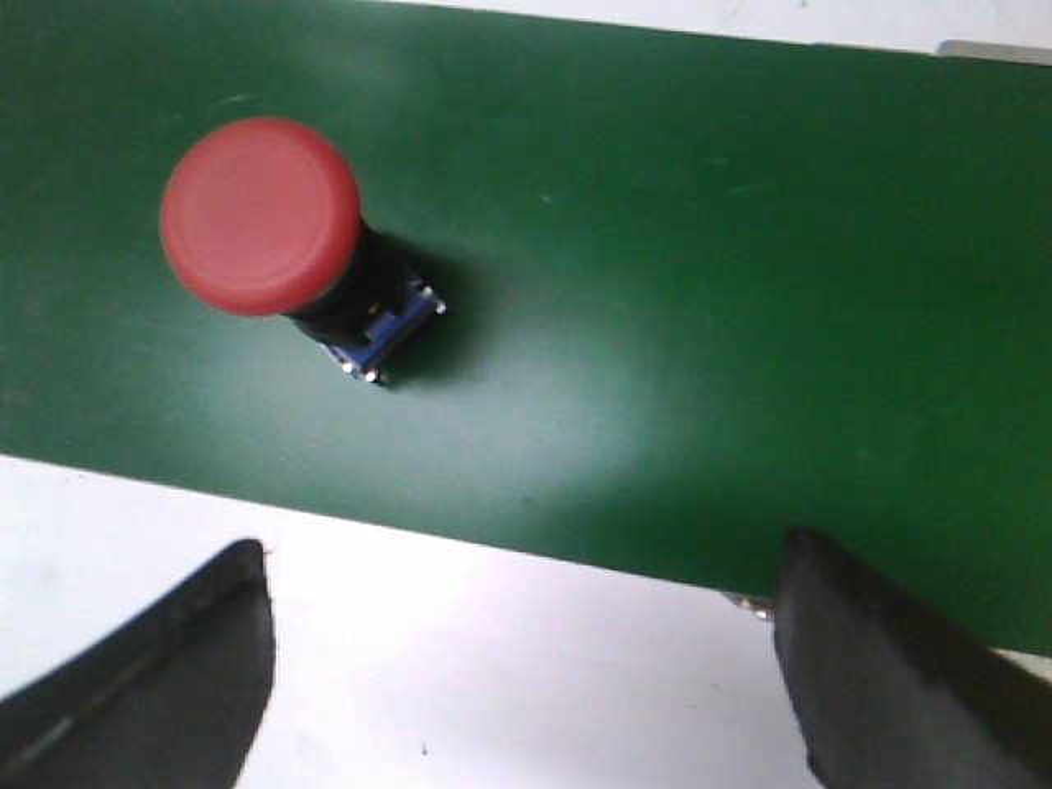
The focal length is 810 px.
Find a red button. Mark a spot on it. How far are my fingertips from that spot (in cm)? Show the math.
Where the fingertips would meet: at (541, 597), depth ≈ 11.7 cm
Red button: at (260, 209), depth ≈ 13.8 cm
Ahead = object depth − fingertip depth = 13.8 − 11.7 = 2.1 cm
Right of the fingertips ≈ -4.7 cm
Down from the fingertips ≈ -6.0 cm
Total distance = √(ahead² + right² + down²) = √(2.1² + (-4.7)² + (-6.0)²) = 7.9 cm
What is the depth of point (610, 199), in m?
0.221
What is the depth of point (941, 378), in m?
0.206
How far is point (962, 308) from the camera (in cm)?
20.8
